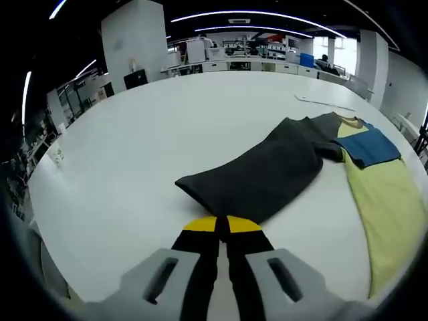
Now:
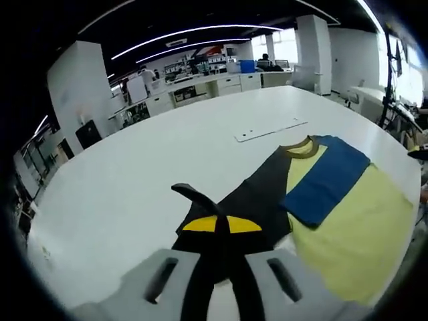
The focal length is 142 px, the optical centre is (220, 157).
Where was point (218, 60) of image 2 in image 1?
[277, 48]
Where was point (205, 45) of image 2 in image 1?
[267, 31]
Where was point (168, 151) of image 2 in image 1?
[233, 91]
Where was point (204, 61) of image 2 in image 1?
[264, 45]
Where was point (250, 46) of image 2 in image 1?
[311, 44]
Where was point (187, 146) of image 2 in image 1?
[252, 91]
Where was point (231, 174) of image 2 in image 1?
[293, 113]
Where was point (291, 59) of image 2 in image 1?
[348, 69]
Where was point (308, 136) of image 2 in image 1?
[355, 117]
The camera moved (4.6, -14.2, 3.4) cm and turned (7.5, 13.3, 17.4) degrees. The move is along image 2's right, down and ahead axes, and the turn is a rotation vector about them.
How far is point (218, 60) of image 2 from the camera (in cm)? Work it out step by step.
Match in image 1: (277, 48)
Lens distortion: too large to triangulate
Depth: about 499.1 cm
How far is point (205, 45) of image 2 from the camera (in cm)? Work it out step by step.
Match in image 1: (267, 31)
Lens distortion: too large to triangulate
Depth: about 498.3 cm
